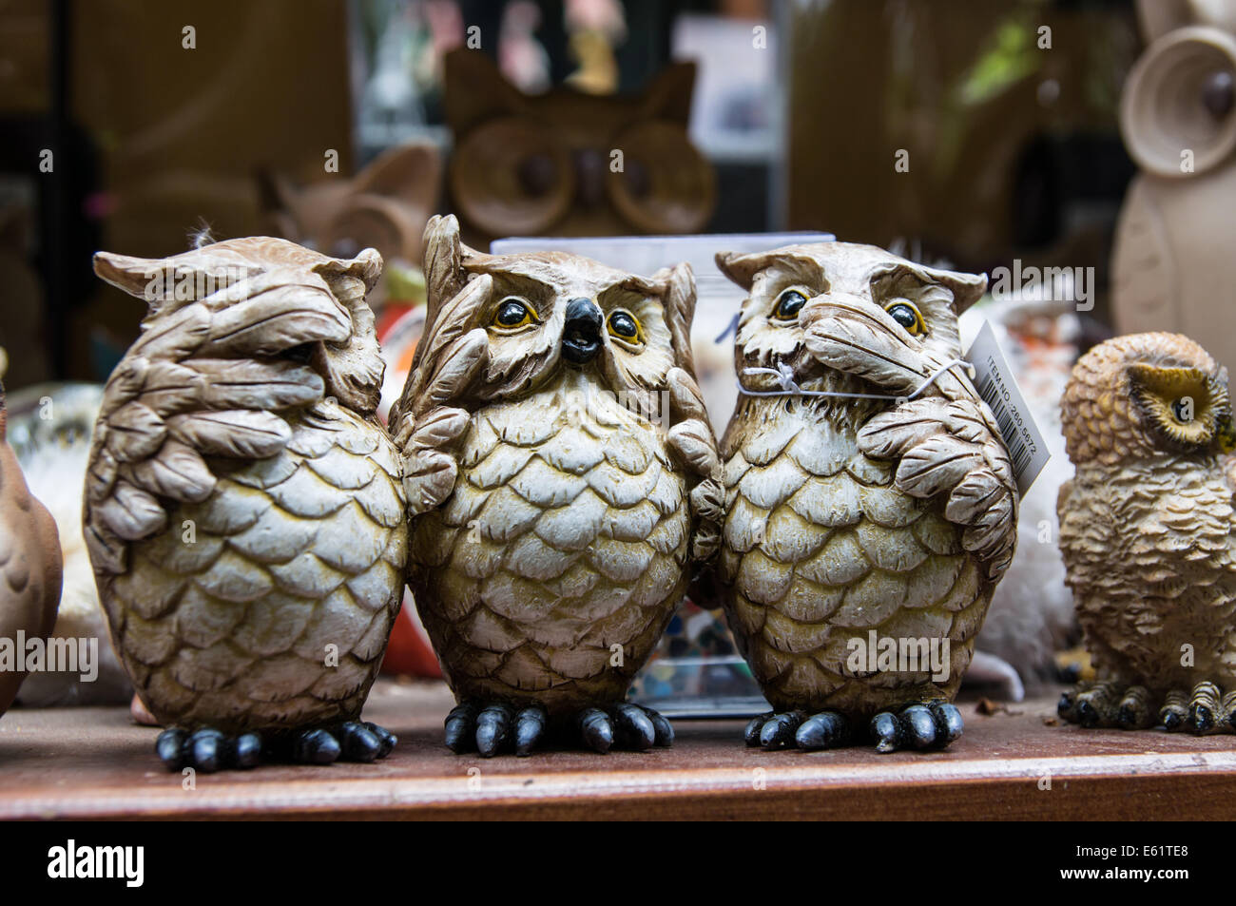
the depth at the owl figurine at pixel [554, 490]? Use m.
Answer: 0.345 m
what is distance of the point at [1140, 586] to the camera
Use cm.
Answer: 37.9 cm
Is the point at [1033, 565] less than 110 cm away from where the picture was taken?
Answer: yes
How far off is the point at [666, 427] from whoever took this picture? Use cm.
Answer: 37.0 cm
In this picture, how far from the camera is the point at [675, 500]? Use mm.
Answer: 358 mm
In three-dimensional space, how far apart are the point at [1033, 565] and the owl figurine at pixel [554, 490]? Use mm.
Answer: 163 mm
